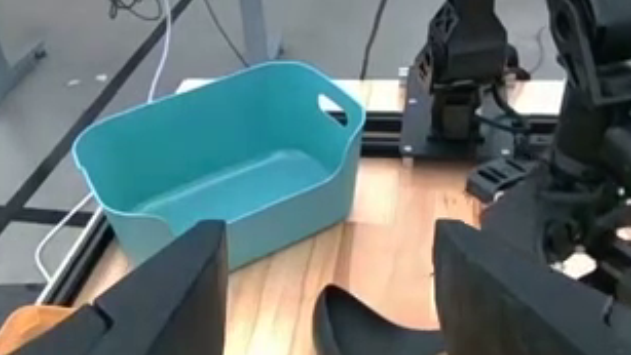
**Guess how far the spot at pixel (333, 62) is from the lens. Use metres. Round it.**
The spot at pixel (333, 62) sits about 2.86 metres away.

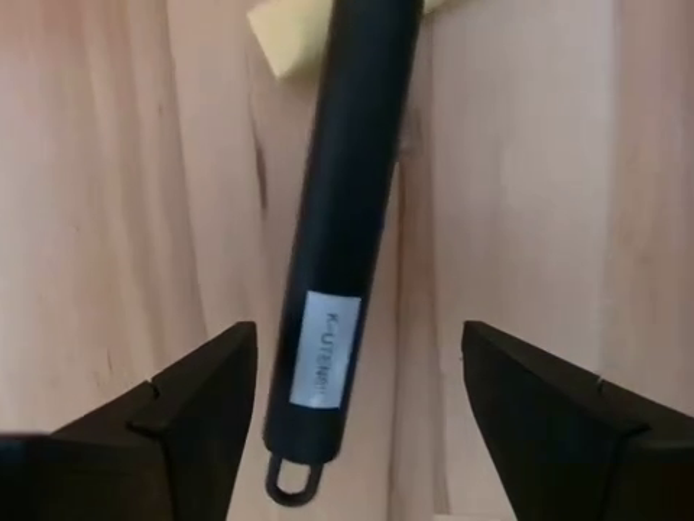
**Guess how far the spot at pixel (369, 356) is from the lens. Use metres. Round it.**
The spot at pixel (369, 356) sits about 0.14 metres away.

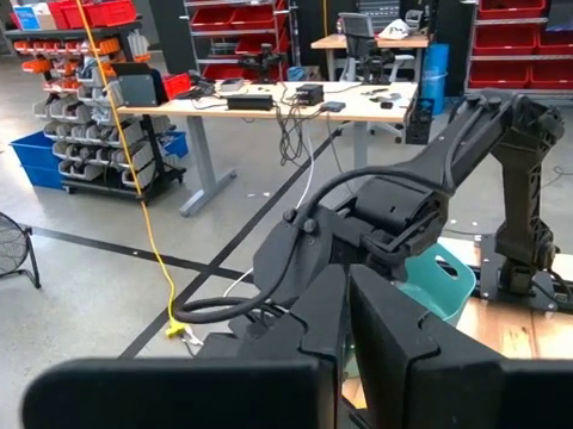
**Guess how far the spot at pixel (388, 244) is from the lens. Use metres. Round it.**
The spot at pixel (388, 244) sits about 0.30 metres away.

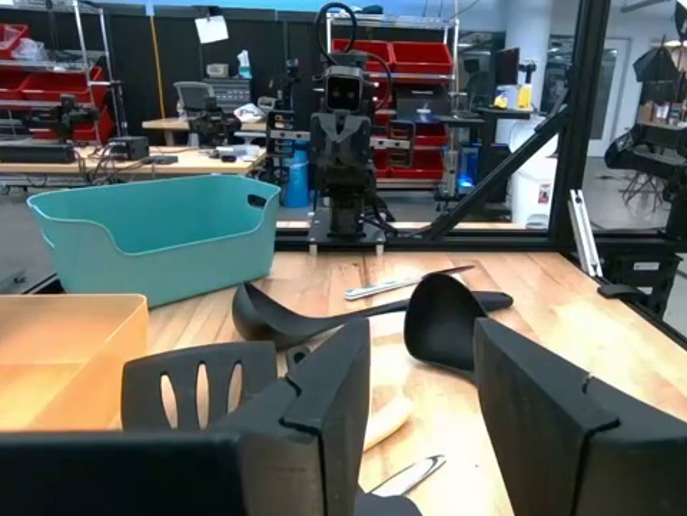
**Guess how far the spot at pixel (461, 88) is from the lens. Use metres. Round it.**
The spot at pixel (461, 88) sits about 4.72 metres away.

